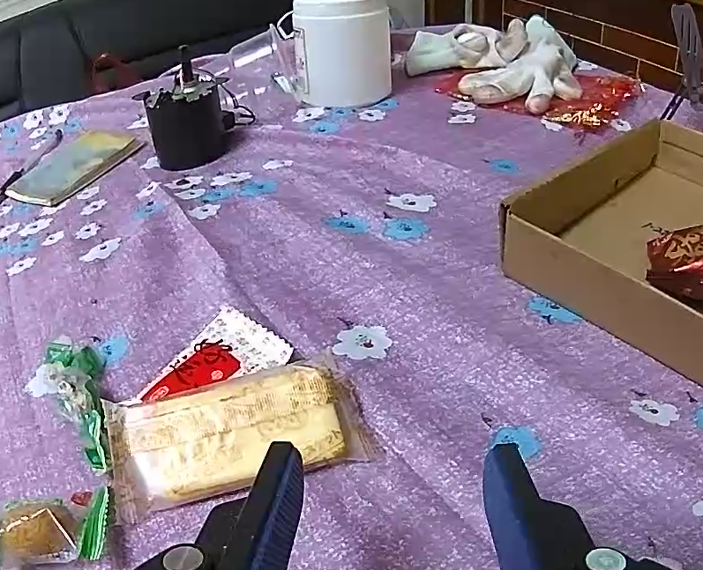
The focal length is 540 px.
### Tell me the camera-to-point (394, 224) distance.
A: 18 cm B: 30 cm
B

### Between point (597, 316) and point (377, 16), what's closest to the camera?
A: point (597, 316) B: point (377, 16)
A

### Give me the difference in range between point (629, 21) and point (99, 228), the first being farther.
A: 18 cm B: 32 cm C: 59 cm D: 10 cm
C

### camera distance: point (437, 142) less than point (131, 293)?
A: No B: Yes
A

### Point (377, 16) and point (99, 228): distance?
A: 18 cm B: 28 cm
B

